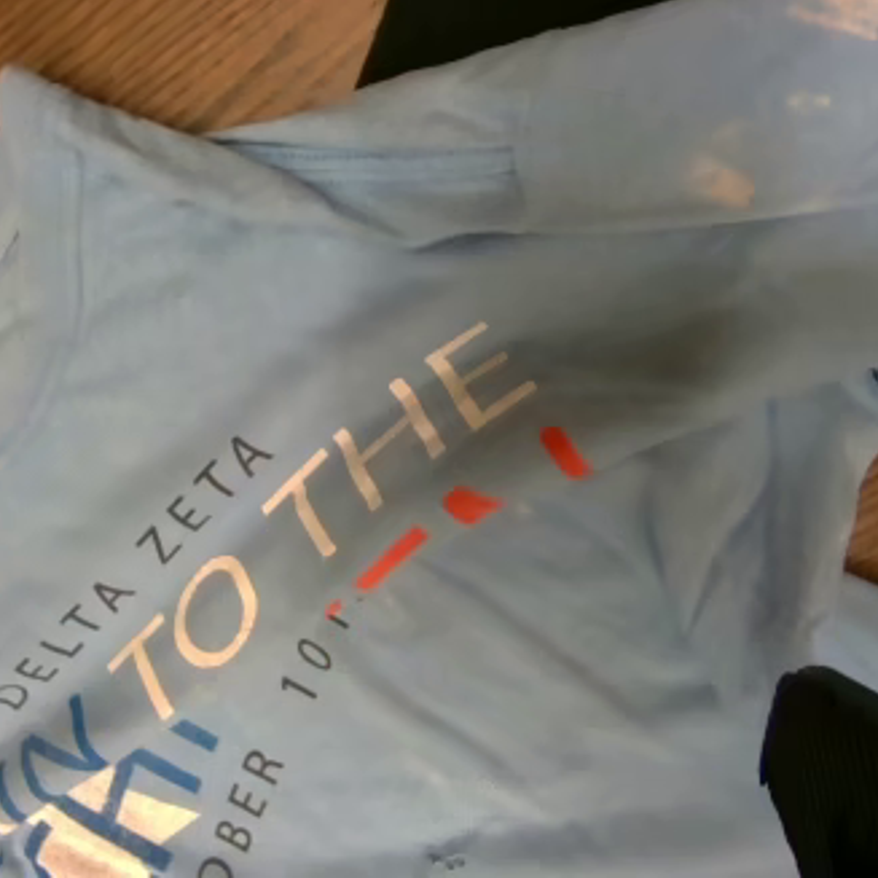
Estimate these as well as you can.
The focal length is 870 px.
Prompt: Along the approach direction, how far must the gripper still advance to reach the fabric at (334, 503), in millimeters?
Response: 173 mm.

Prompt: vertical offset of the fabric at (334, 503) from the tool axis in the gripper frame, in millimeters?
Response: 81 mm down.

